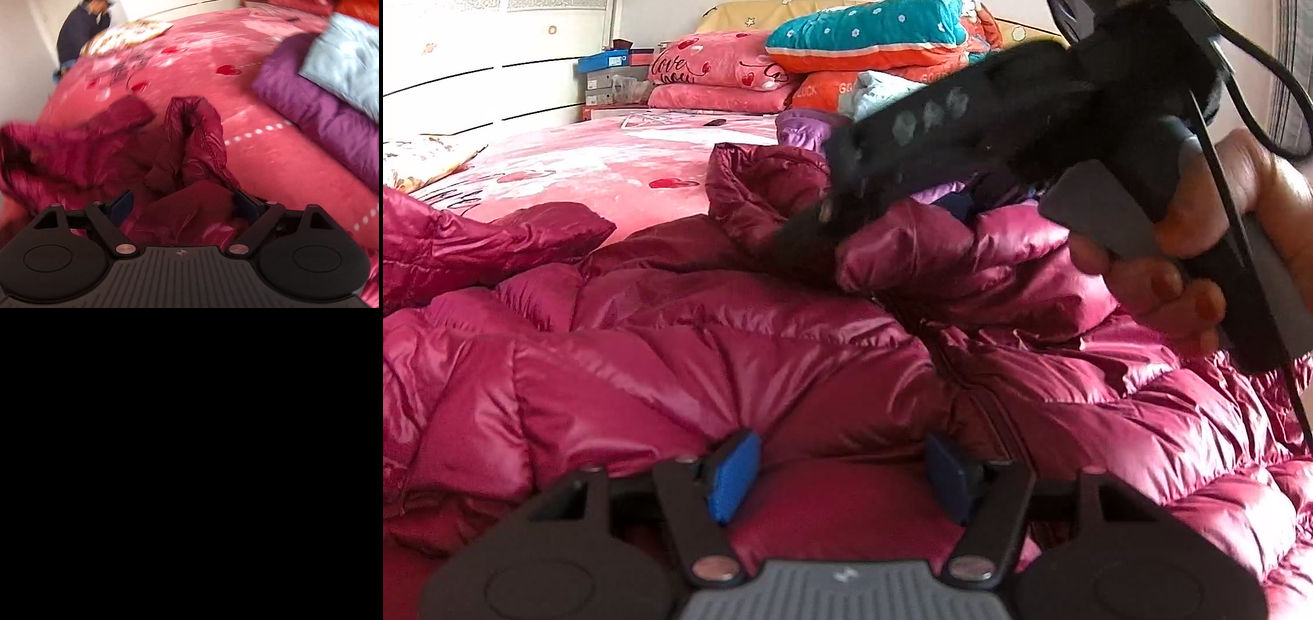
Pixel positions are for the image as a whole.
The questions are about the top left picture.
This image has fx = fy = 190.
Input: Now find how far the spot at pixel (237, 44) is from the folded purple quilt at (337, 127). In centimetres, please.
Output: I'd say 38.9 cm.
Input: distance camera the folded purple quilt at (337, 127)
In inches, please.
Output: About 6.4 in from the camera.
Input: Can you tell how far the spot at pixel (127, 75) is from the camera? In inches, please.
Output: The depth is 17.2 in.
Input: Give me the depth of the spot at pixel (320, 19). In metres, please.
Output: About 0.673 m.
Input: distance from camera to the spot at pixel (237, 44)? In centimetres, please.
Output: Somewhere near 44.6 cm.
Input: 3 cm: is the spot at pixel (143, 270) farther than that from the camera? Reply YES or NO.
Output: YES
